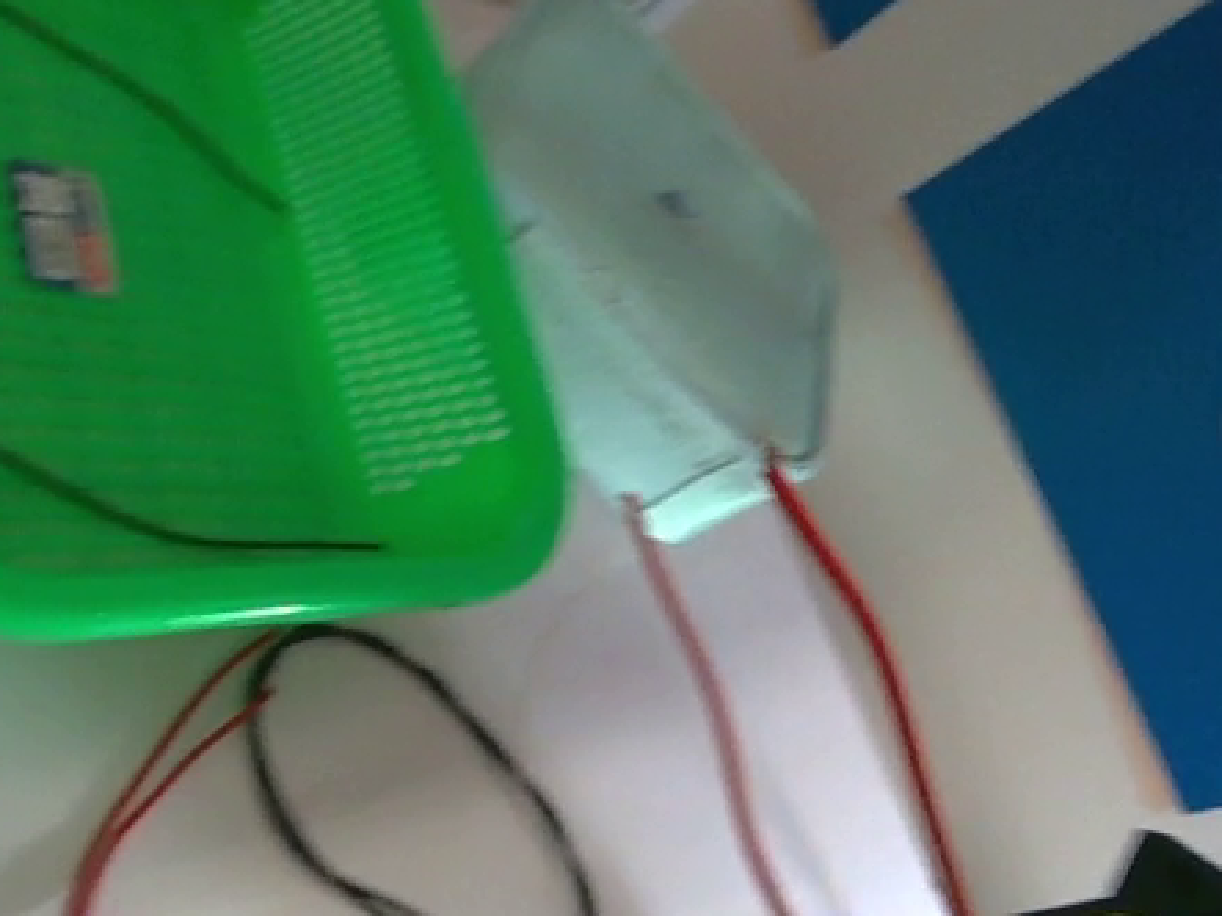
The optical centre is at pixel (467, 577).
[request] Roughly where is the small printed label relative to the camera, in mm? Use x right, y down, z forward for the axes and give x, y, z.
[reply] (-156, -142, 411)
